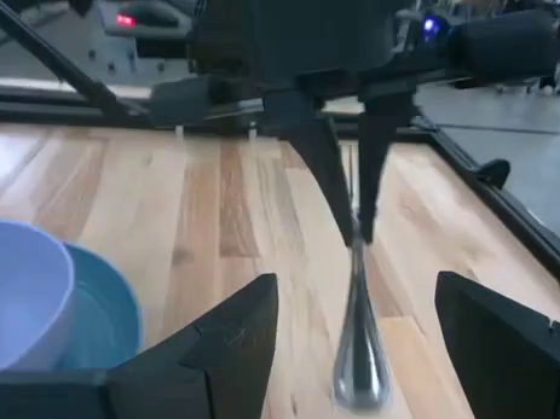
Compared with the jaws, the bowl located at (3, 272) is off to the left.
Counting only the direction the gripper points, the bowl located at (3, 272) is ahead of the jaw tips by 137 mm.
